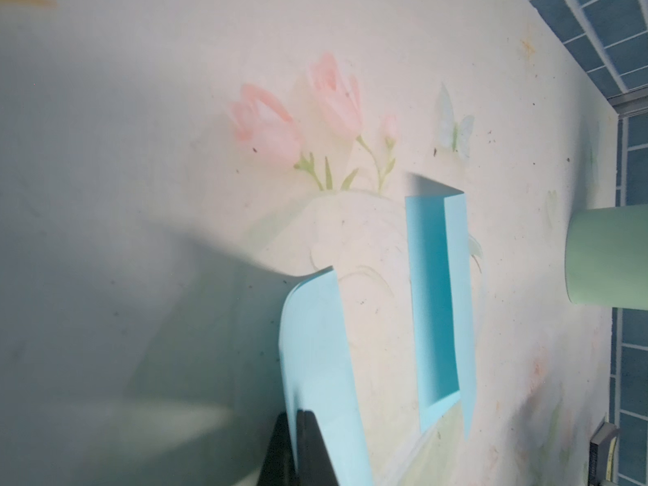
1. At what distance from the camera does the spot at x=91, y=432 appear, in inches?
~2.3 in.
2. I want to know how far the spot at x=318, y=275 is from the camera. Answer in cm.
~10.3 cm.
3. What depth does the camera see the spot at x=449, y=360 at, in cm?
~16.9 cm.
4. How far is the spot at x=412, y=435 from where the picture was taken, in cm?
~14.4 cm.
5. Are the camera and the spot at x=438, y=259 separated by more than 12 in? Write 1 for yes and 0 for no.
0
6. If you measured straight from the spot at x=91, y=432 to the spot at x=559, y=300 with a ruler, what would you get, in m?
~0.414 m.
